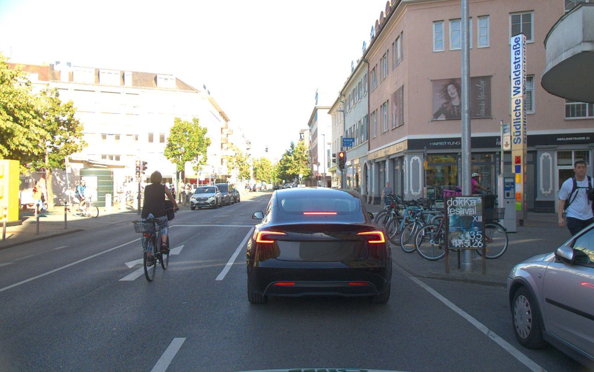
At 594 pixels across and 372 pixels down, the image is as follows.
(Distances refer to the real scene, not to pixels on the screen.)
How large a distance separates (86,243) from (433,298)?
35.8ft

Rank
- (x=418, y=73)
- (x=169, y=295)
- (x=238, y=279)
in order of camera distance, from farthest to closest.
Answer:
(x=418, y=73)
(x=238, y=279)
(x=169, y=295)

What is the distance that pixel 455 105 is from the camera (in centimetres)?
2664

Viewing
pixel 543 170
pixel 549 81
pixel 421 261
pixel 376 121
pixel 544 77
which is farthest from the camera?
pixel 376 121

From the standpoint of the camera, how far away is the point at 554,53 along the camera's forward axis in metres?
10.4

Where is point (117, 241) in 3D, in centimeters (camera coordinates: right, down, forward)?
(-541, 162, 1466)

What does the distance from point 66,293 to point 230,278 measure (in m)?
2.43

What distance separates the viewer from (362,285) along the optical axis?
5.68 meters

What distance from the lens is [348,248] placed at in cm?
564

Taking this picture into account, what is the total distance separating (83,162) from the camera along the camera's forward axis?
140ft

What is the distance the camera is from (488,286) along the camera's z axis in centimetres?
756

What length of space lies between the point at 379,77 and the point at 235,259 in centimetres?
2775

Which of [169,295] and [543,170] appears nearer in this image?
[169,295]

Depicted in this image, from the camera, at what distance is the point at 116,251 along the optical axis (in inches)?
475

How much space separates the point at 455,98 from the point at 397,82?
4.48 metres

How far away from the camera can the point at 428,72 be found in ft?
88.9

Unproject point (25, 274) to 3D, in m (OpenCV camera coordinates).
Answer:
(-5.02, 1.58, 9.07)

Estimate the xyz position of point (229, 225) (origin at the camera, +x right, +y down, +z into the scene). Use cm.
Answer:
(-271, 150, 1862)

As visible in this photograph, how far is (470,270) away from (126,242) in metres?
9.43

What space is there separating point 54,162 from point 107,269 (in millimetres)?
27486

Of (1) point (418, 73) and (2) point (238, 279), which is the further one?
(1) point (418, 73)

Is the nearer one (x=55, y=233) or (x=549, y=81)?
(x=549, y=81)

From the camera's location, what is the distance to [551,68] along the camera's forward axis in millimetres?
10154
